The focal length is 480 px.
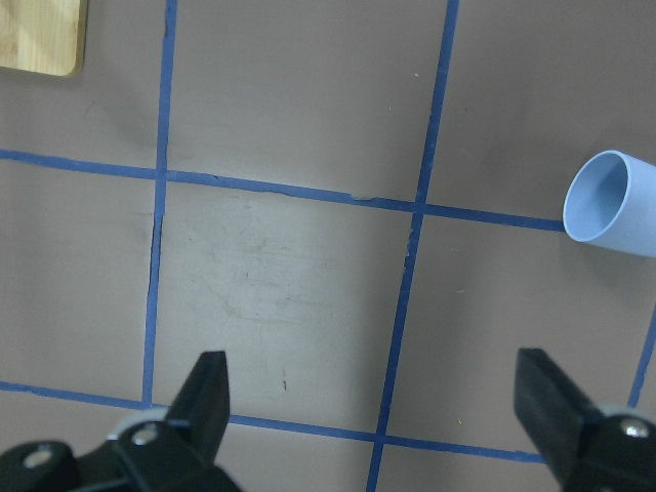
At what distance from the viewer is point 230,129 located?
1.430ft

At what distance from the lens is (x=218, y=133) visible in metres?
0.44

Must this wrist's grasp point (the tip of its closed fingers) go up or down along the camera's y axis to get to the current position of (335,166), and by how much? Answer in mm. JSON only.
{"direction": "up", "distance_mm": 110}

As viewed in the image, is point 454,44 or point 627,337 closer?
point 454,44

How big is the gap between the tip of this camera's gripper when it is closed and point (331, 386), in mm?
337

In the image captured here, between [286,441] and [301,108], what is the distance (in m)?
0.33

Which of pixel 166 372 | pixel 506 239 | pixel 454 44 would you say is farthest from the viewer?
pixel 166 372

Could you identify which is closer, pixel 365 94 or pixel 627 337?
pixel 365 94

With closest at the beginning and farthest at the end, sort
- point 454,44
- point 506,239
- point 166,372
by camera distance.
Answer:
point 454,44 → point 506,239 → point 166,372

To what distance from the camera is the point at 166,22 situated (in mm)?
420

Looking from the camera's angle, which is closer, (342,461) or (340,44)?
(340,44)

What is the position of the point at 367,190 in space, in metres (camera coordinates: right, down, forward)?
(0.029, -0.050, 0.442)

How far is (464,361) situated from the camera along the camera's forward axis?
47.1 cm

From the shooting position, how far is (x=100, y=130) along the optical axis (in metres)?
0.44

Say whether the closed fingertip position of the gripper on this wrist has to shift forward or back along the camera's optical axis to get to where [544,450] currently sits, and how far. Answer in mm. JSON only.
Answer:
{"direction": "back", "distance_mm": 35}

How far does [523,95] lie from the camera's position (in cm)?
42.3

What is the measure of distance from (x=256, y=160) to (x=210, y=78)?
8.2 centimetres

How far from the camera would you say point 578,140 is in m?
0.43

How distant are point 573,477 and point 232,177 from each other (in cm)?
40.0

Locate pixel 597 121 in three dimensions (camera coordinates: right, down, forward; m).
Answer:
(0.232, -0.109, 0.425)

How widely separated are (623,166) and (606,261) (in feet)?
0.31

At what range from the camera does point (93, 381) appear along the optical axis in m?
0.49

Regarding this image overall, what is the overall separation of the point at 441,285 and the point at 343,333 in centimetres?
10.5

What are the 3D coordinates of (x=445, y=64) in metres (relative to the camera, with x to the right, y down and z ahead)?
(0.096, -0.158, 0.420)

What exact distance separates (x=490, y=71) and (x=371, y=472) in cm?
40.7

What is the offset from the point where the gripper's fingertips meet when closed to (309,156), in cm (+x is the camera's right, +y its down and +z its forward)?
(-3.6, -11.9, 27.9)

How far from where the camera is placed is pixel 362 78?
0.42 meters
